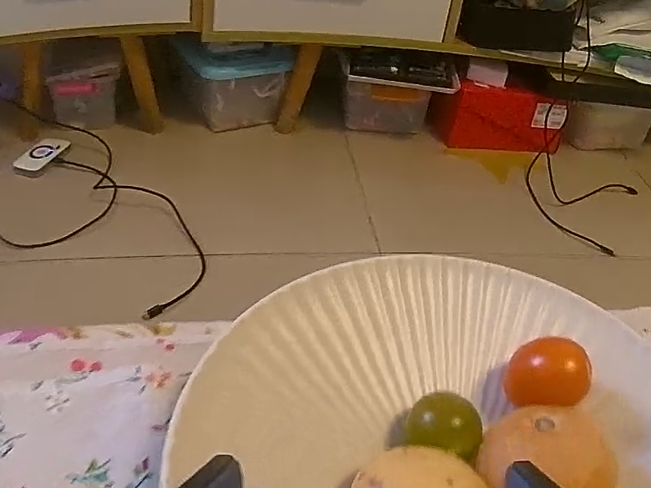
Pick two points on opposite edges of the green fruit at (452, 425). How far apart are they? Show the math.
Actual size ≈ 2.8 cm
Edge pixels: (408, 412), (482, 434)
Size in the image = √((482 - 408)² + (434 - 412)²) = 77 px
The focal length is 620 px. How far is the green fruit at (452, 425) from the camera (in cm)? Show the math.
Distance = focal length × actual size / size in the image = 620 × 2.8 / 77 = 22.5 cm
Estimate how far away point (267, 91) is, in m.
0.98
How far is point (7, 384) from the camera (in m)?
0.23
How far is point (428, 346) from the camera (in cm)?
25.8
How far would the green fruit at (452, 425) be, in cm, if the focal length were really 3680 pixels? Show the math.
Distance = focal length × actual size / size in the image = 3680 × 2.8 / 77 = 133.8 cm
